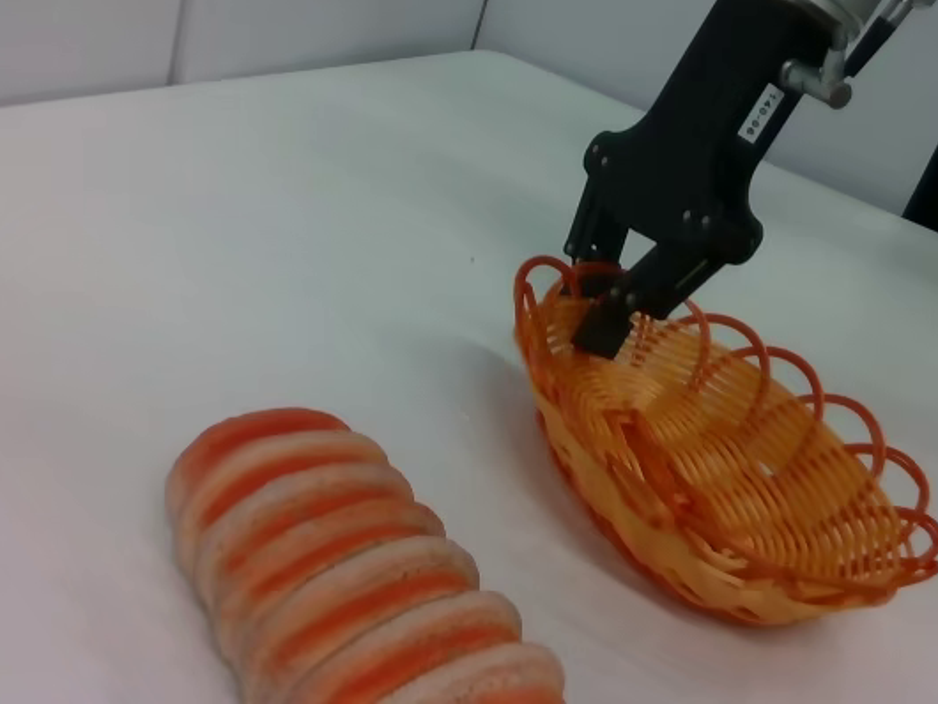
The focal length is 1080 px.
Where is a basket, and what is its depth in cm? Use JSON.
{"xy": [735, 457], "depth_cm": 39.1}
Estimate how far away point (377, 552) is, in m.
0.242
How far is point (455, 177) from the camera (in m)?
0.608
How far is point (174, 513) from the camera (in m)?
0.276
